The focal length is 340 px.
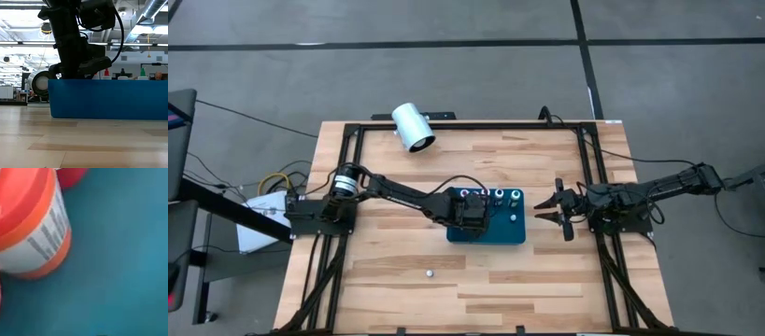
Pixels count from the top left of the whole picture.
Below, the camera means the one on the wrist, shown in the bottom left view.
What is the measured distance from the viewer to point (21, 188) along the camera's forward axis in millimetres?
62

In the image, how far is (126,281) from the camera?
135mm

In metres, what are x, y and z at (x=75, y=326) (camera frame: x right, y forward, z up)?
(-0.004, 0.132, -0.030)

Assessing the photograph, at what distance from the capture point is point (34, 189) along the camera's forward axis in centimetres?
6.6

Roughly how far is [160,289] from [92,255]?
1.14 inches

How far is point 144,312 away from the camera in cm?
13.3

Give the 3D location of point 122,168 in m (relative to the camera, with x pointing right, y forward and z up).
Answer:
(0.015, 0.143, 0.033)

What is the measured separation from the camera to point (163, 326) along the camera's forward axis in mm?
132

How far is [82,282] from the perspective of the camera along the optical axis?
135 millimetres

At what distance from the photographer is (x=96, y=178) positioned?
0.143m

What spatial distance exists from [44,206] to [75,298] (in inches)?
2.55

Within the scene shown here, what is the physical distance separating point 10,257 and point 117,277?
59 mm

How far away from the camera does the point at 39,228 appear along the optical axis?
80 millimetres

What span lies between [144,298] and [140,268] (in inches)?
0.47

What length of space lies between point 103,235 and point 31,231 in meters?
0.064

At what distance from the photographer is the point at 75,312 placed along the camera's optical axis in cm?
13.3

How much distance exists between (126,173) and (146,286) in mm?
45

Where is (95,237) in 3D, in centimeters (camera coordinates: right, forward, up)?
(0.4, 13.8, 0.5)

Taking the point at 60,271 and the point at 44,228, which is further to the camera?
the point at 60,271
